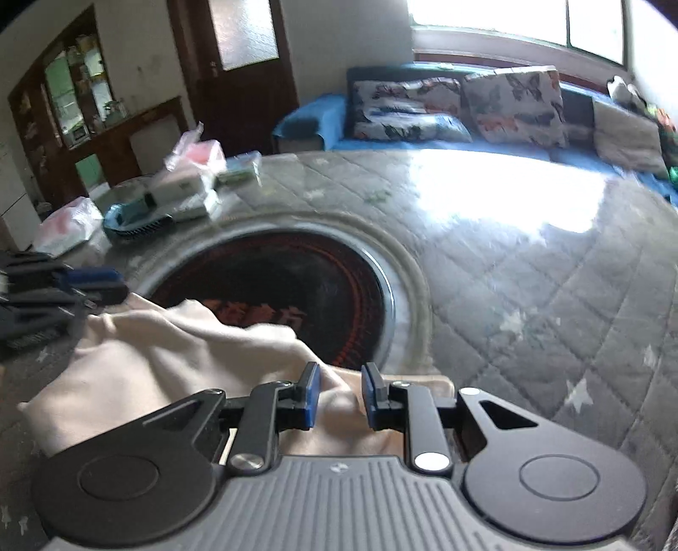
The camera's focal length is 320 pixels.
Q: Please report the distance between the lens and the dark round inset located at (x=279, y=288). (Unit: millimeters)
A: ~262 millimeters.
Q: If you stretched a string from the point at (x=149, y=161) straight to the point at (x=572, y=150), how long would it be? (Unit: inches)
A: ~127.9 inches.
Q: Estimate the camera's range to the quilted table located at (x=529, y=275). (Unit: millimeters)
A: ~228 millimeters.
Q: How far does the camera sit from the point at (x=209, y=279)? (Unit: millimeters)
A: ~282 millimeters.
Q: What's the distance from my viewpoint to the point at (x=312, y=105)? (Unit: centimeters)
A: ~141.4 centimeters.
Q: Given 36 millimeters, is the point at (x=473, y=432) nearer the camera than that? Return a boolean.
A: False
